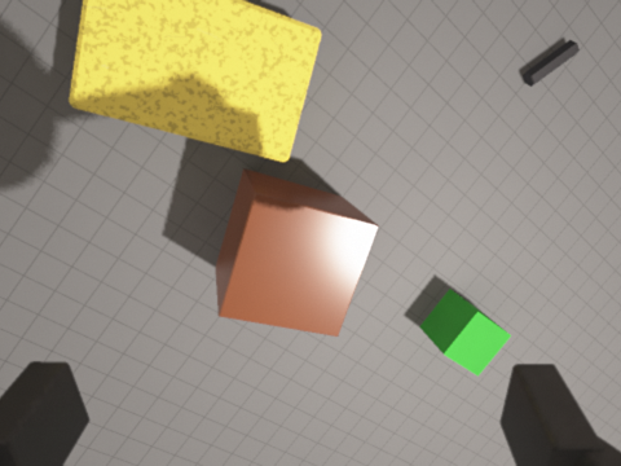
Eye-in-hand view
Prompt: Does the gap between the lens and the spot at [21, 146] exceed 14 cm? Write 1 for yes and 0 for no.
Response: 1

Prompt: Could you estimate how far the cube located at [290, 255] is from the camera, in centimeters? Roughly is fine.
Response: 18 cm

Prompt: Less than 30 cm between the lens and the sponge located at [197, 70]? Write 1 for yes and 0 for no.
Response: 1

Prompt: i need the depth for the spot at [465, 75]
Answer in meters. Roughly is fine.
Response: 0.23 m

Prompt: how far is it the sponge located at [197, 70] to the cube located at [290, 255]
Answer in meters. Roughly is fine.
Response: 0.08 m

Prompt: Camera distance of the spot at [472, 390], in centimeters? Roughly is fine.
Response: 30 cm

